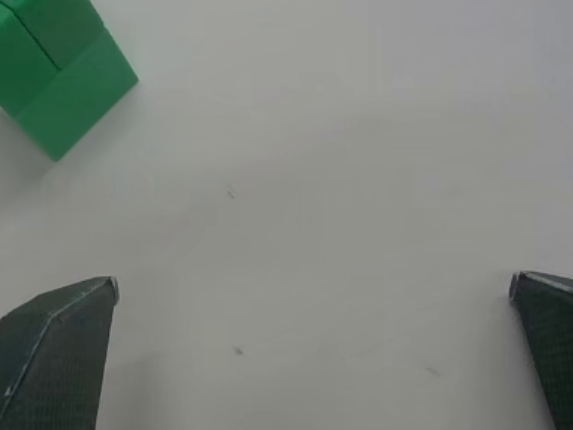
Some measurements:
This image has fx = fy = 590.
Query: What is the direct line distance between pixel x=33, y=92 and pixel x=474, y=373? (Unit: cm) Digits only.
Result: 10.8
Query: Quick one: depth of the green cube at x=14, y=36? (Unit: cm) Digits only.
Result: 11.9
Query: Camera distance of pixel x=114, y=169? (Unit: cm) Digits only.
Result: 13.7
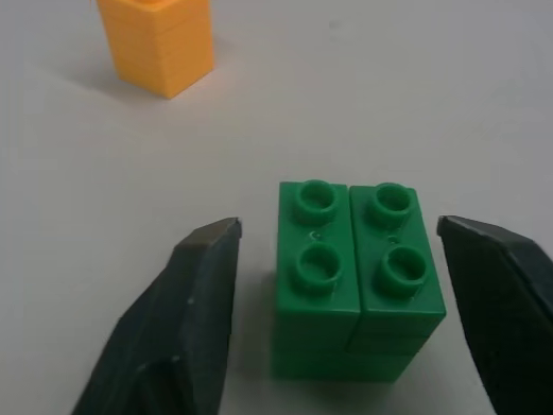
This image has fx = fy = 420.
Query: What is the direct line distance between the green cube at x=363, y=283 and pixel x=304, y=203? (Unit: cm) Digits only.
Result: 2.1
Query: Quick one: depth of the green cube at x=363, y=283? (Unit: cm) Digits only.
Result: 7.8
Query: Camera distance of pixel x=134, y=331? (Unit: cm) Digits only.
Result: 6.3
